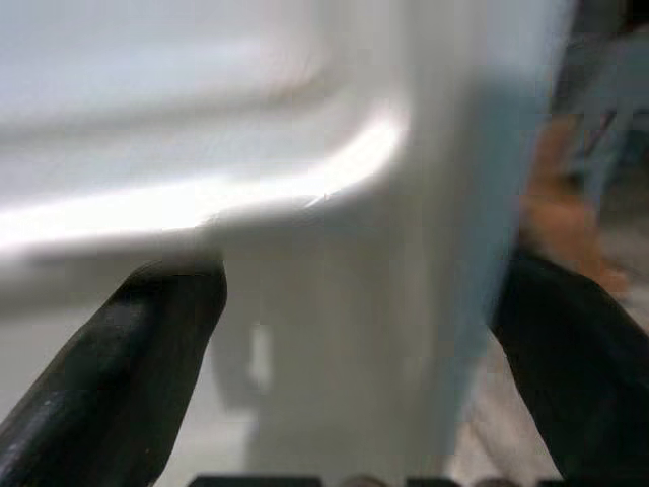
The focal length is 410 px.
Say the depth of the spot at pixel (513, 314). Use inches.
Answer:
About 3.4 inches from the camera.
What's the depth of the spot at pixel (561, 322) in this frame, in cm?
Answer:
It's 7.6 centimeters away.
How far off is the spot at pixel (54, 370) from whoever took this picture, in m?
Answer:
It's 0.062 meters away.
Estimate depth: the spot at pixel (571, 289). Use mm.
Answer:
It's roughly 78 millimeters from the lens.
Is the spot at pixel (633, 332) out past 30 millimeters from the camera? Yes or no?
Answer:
Yes
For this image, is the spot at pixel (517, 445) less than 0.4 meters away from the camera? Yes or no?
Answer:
No
